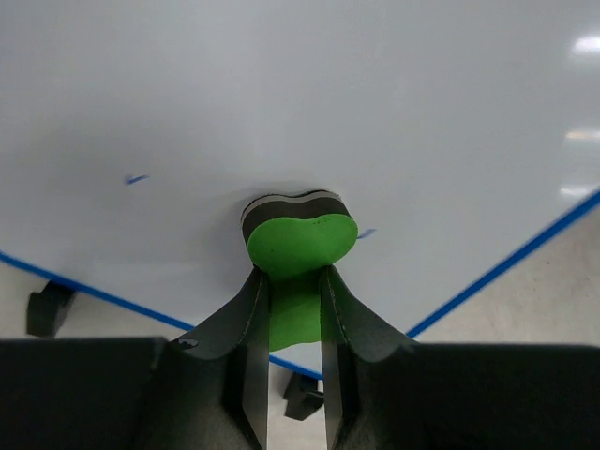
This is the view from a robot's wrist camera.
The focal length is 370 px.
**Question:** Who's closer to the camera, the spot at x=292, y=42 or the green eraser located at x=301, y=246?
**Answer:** the spot at x=292, y=42

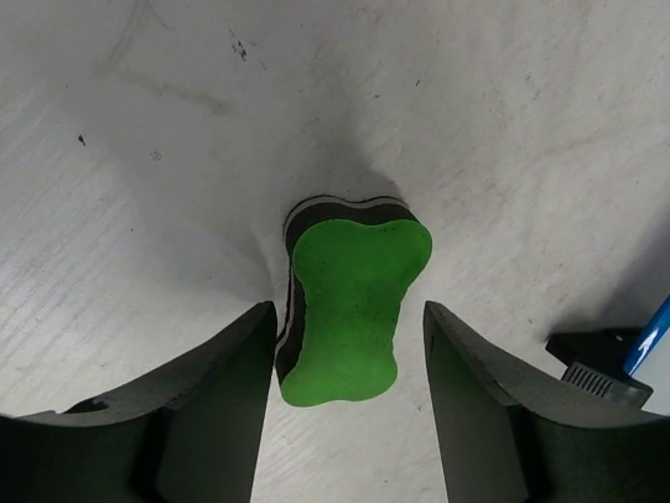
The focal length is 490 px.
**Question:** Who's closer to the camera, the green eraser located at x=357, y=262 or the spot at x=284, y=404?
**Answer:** the green eraser located at x=357, y=262

